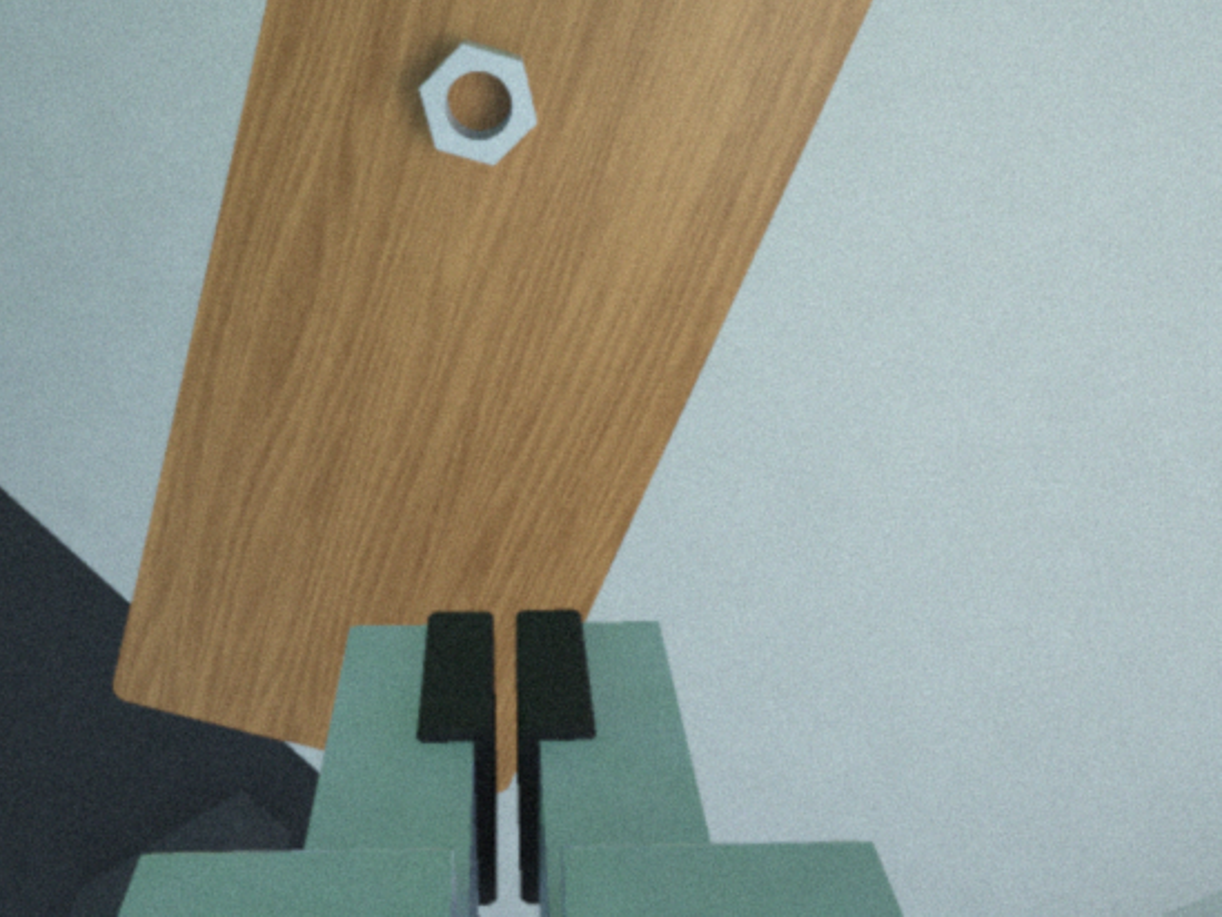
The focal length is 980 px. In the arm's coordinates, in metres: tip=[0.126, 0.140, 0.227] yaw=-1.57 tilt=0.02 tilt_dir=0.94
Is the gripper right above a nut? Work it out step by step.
Nut: pixel (461, 134)
Spot straight below the gripper: (509, 158)
Gap right in the image ≈ -0.018 m
Gap up in the image ≈ 0.013 m
Image right, in the arm's axes = (cos(yaw), sin(yaw)) = (cos(-1.57), sin(-1.57)) = (0.001, -1.000)
Image up, in the arm's axes = (-sin(yaw), cos(yaw)) = (1.000, 0.001)
Move = gap right × image right + gap up × image up = -0.018 × (0.001, -1.000) + 0.013 × (1.000, 0.001) = (0.013, 0.018) m
Goal = tip + move = (0.126, 0.140) + (0.013, 0.018) = (0.139, 0.158) m
Length of the move = √(0.013² + 0.018²) = 0.022 m
Lined up (within 0.02 m)? 0.022 ≥ 0.02, so no
